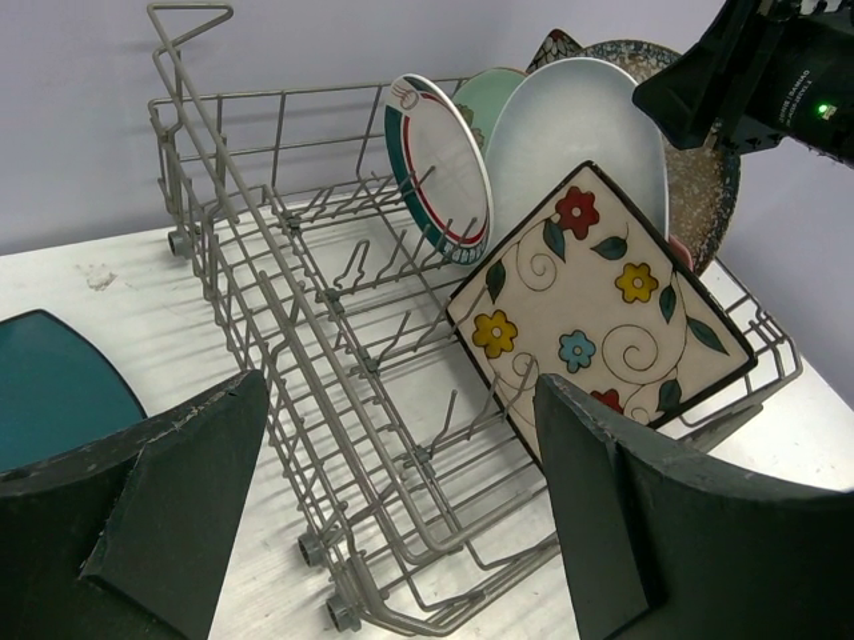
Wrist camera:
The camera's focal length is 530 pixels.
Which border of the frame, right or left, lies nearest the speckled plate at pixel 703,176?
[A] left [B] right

B

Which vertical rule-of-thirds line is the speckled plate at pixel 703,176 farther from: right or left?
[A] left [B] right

A

